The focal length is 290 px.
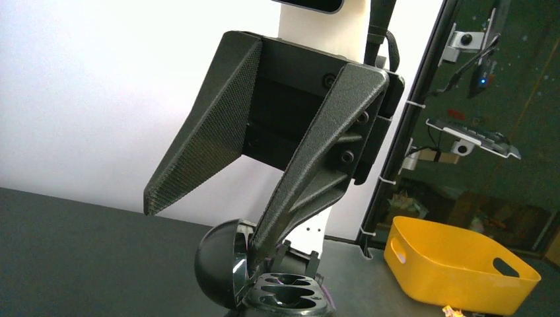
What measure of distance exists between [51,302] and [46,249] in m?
0.140

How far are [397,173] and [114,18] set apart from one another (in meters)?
0.749

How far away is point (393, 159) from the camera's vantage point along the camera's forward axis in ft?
2.400

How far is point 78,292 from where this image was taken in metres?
0.460

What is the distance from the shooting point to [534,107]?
247.9 centimetres

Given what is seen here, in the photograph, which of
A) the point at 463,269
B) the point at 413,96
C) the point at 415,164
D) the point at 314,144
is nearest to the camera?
the point at 314,144

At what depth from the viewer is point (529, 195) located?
276.1cm

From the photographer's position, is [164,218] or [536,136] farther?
[536,136]

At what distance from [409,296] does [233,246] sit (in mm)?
701

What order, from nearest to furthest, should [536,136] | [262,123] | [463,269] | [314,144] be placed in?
[314,144]
[262,123]
[463,269]
[536,136]

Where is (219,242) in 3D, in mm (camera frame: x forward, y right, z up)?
(81, -18, -23)

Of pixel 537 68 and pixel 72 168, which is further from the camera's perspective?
pixel 537 68

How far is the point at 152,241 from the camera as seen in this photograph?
0.623 m

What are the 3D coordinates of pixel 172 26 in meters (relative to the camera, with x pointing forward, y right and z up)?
(0.615, -0.236, 0.289)

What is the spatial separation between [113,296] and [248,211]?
36.5 cm

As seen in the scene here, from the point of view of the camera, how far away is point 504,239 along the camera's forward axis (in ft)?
9.619

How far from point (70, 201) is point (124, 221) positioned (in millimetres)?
153

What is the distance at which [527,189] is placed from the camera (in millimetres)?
2741

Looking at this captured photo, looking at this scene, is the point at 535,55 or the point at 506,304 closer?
the point at 506,304

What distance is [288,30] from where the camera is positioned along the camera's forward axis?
14.7 centimetres

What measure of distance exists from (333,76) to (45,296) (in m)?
0.555

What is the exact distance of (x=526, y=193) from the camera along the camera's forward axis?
275.5 centimetres

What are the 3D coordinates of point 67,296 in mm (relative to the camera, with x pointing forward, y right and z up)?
(451, -340, -215)
